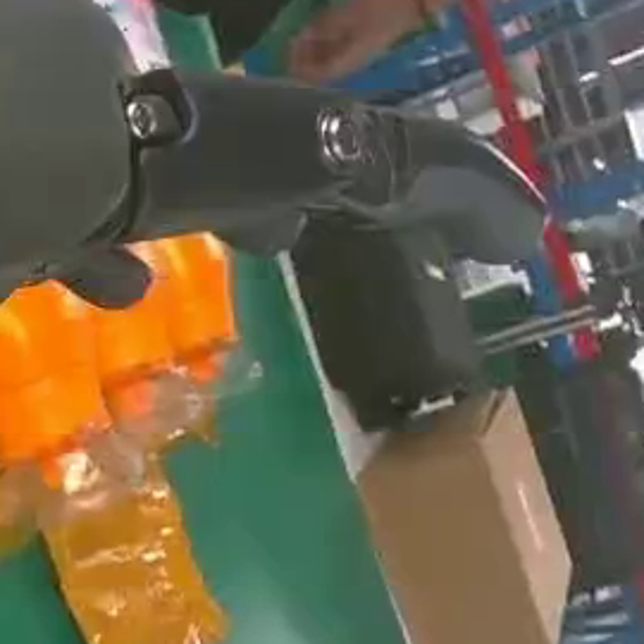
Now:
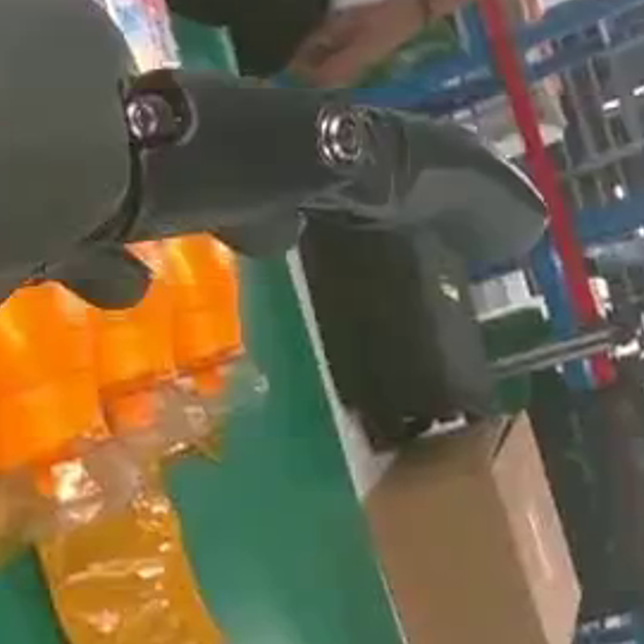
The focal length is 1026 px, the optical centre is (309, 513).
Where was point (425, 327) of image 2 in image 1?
[414, 313]
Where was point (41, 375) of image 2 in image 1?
[43, 370]
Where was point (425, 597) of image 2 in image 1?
[419, 574]
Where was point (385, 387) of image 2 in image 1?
[373, 369]
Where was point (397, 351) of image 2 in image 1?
[384, 333]
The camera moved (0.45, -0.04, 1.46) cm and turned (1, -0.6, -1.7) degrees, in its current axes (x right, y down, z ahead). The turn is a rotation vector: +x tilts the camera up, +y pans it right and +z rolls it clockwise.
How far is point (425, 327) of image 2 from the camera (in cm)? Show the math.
Match in image 1: (414, 313)
Lens distortion: small
Corrected for the turn = (414, 313) rotated by (-1, 0.6, 1.7) degrees = (430, 335)
Disparity in y = 335 − 327 = 8 px, too small to triangulate
Depth ≈ 88.6 cm
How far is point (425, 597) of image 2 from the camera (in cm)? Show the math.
Match in image 1: (419, 574)
Lens distortion: small
Corrected for the turn = (419, 574) rotated by (-1, 0.6, 1.7) degrees = (428, 595)
Disparity in x = 428 − 425 = 3 px, too small to triangulate
Depth ≈ 86.9 cm
